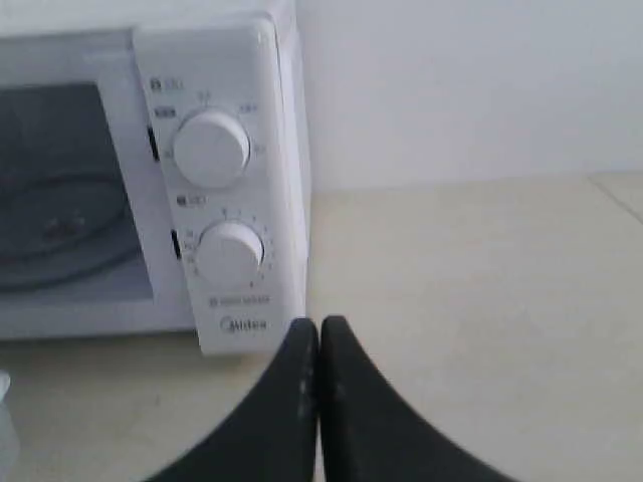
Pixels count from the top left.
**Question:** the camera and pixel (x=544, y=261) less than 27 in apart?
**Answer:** yes

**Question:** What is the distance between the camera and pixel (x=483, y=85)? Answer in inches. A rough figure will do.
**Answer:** 24

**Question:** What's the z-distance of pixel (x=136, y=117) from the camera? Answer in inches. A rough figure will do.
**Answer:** 13

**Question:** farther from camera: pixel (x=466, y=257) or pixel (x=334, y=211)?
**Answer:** pixel (x=334, y=211)

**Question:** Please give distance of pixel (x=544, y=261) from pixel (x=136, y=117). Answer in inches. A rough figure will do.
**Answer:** 16

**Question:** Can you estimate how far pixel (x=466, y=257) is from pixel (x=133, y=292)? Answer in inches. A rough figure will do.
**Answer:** 13

